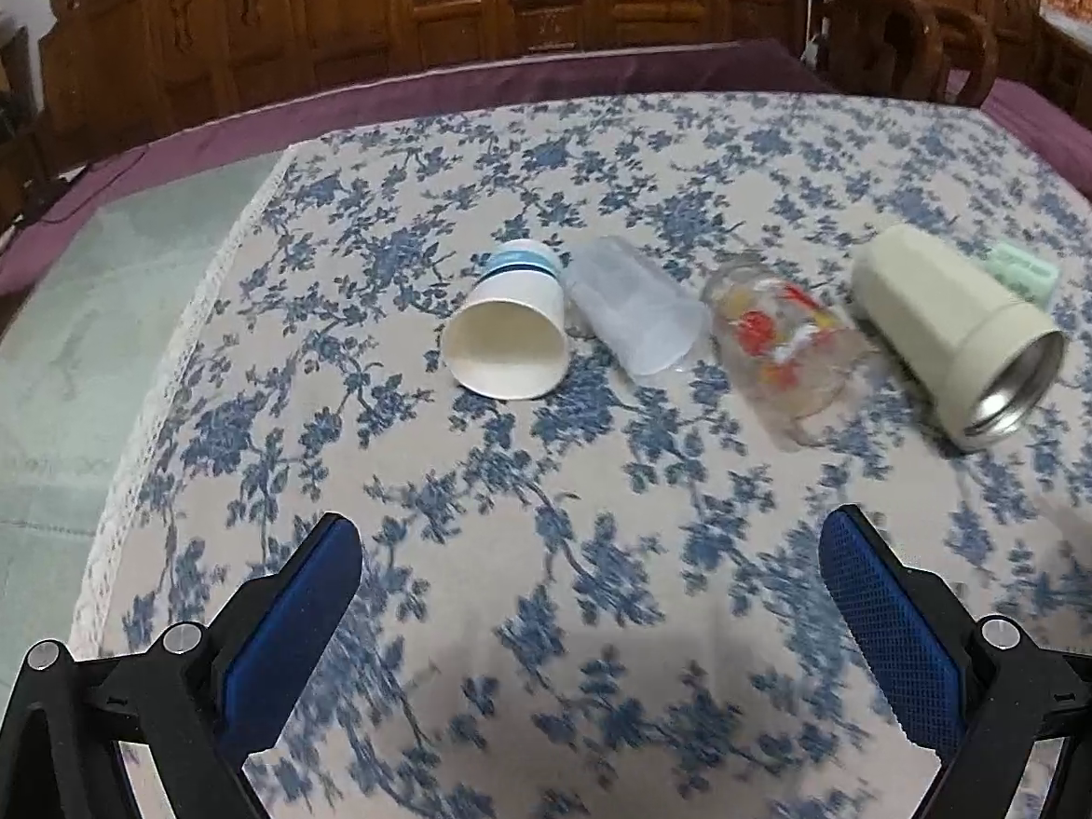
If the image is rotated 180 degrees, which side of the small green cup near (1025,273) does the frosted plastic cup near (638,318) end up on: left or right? right
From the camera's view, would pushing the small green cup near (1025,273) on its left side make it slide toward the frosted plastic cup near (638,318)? no
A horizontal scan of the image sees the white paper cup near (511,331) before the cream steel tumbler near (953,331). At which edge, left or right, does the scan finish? right
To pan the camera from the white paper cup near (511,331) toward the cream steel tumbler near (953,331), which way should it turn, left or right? right
